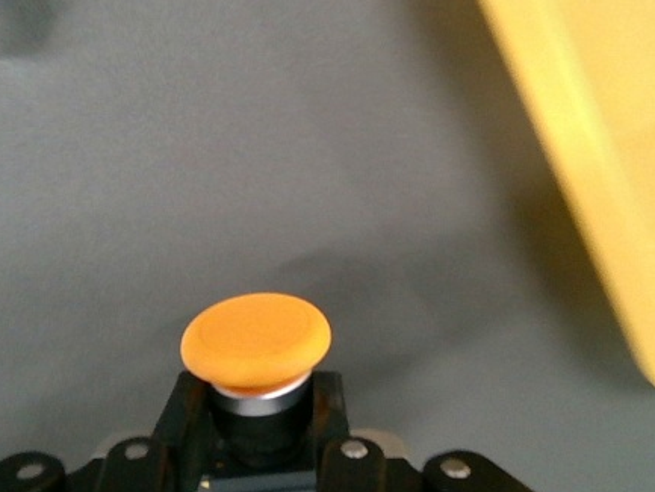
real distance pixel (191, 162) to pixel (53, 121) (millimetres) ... 45
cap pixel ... (254, 344)
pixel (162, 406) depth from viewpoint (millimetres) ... 219
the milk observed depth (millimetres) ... Can't see any milk
